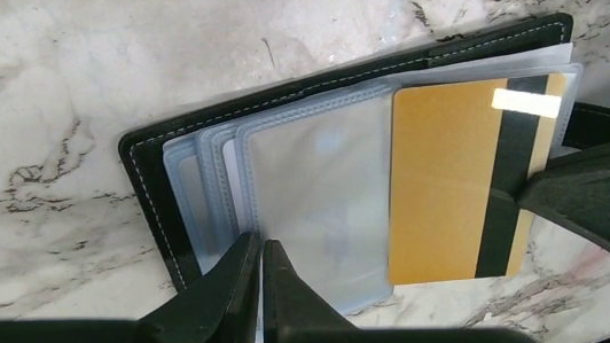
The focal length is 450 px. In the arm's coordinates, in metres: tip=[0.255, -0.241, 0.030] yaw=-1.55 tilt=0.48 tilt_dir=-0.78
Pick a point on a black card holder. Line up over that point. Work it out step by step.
Black card holder: pixel (140, 147)
Going straight down, the gripper lands at: (242, 222)
Gap right in the picture ≈ -0.031 m
Gap up in the picture ≈ 0.038 m
Picture right, in the arm's axes = (cos(yaw), sin(yaw)) = (cos(-1.55), sin(-1.55)) = (0.021, -1.000)
Picture up, in the arm's axes = (-sin(yaw), cos(yaw)) = (1.000, 0.021)
Move = gap right · picture right + gap up · picture up = -0.031 · (0.021, -1.000) + 0.038 · (1.000, 0.021) = (0.037, 0.032) m
New position = tip + move = (0.255, -0.241) + (0.037, 0.032) = (0.292, -0.209) m
Distance to move = √(0.037² + 0.032²) = 0.049 m
Lined up before the move (within 0.02 m)? 0.049 ≥ 0.02, so no
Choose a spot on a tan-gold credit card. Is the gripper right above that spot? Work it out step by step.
Tan-gold credit card: pixel (469, 141)
Going straight down, the gripper lands at: (242, 222)
Gap right in the picture ≈ 0.075 m
Gap up in the picture ≈ 0.028 m
Picture right, in the arm's axes = (cos(yaw), sin(yaw)) = (cos(-1.55), sin(-1.55)) = (0.021, -1.000)
Picture up, in the arm's axes = (-sin(yaw), cos(yaw)) = (1.000, 0.021)
Move = gap right · picture right + gap up · picture up = 0.075 · (0.021, -1.000) + 0.028 · (1.000, 0.021) = (0.030, -0.074) m
New position = tip + move = (0.255, -0.241) + (0.030, -0.074) = (0.285, -0.315) m
Distance to move = √(0.030² + (-0.074)²) = 0.080 m
Lined up (within 0.02 m)? 0.080 ≥ 0.02, so no
